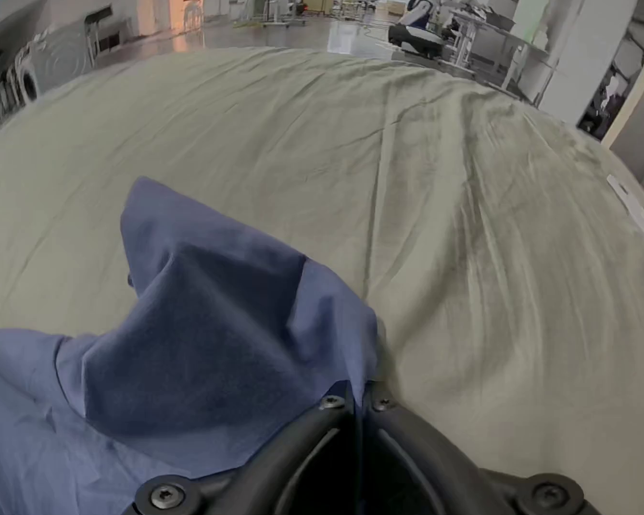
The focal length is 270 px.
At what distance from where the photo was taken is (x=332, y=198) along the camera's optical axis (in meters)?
0.174

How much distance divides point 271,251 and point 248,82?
0.990ft

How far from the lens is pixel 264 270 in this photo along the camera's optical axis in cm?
13.2

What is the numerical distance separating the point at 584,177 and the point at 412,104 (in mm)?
270

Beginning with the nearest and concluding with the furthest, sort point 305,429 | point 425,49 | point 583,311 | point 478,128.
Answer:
point 305,429, point 583,311, point 478,128, point 425,49

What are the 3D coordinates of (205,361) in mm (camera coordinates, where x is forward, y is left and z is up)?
(108, 52, -44)

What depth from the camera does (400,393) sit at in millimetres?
104

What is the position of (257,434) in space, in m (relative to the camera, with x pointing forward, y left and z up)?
(0.096, 0.029, -0.073)

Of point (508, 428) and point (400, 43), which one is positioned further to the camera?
point (400, 43)

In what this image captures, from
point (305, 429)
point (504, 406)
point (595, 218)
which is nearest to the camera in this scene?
point (305, 429)

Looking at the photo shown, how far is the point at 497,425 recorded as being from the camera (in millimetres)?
93

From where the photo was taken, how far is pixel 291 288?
13.1 centimetres

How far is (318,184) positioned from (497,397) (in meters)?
0.166

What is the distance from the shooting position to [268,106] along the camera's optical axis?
0.860 ft

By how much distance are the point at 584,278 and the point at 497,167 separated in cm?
13.6

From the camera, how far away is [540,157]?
0.259 meters

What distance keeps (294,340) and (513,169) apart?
0.269 meters

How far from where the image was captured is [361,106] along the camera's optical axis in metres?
0.272

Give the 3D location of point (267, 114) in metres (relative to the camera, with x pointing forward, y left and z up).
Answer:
(0.249, 0.058, 0.143)

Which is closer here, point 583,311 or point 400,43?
point 583,311

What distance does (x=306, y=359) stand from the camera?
11.4 cm

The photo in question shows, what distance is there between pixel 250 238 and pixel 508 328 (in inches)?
5.85
